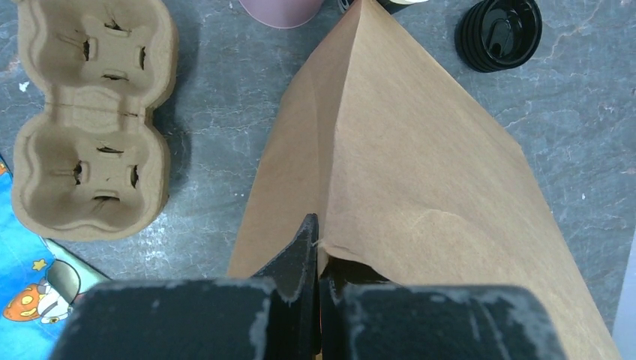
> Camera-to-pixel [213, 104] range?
Somewhere near 35.6 cm.
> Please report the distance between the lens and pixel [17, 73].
Its depth is about 30.3 cm.
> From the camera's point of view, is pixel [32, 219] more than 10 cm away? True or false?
true
